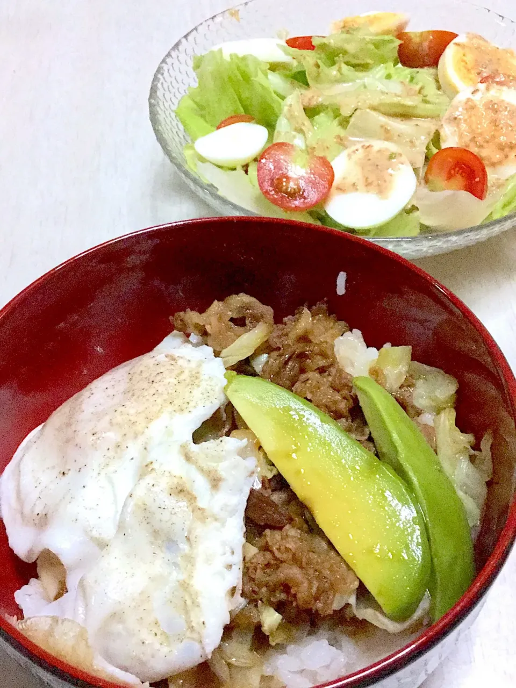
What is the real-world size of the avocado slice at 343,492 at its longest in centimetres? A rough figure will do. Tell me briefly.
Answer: It's 8 centimeters long.
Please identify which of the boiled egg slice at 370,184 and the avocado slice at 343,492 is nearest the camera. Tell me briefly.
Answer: I'd say the avocado slice.
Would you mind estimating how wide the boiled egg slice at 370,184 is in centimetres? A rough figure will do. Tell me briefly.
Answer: About 4 centimeters, judging by the image.
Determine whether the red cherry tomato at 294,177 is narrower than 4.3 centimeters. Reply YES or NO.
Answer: YES
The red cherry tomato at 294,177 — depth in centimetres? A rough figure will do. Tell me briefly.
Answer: It's 37 centimeters away.
